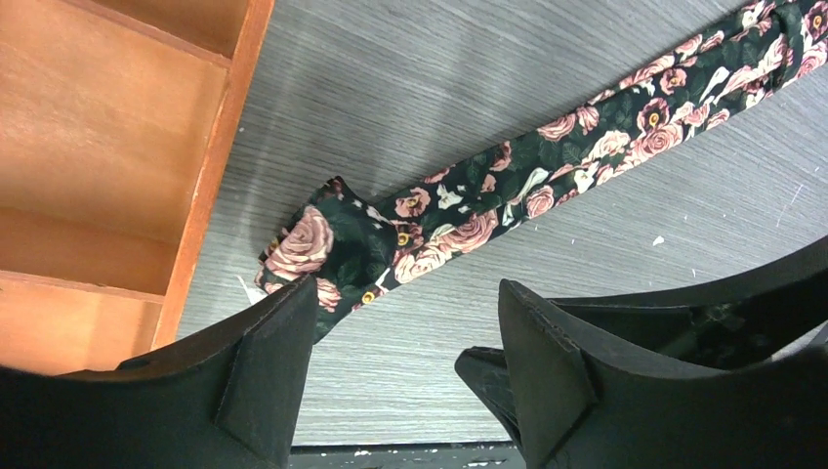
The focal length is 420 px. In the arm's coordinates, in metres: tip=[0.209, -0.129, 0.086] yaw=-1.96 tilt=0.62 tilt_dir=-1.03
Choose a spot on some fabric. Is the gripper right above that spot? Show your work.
Fabric: at (366, 244)
Spot straight below the gripper: (392, 271)
Error right in the image ≈ -0.009 m
Error up in the image ≈ 0.012 m
Image right, in the arm's axes = (cos(yaw), sin(yaw)) = (cos(-1.96), sin(-1.96)) = (-0.379, -0.925)
Image up, in the arm's axes = (-sin(yaw), cos(yaw)) = (0.925, -0.379)
Move = error right × image right + error up × image up = -0.009 × (-0.379, -0.925) + 0.012 × (0.925, -0.379) = (0.015, 0.004) m
Target = tip + move = (0.209, -0.129) + (0.015, 0.004) = (0.224, -0.125) m
Length of the move = √(0.015² + 0.004²) = 0.016 m
Lined up (within 0.02 m)? 0.016 < 0.02, so yes
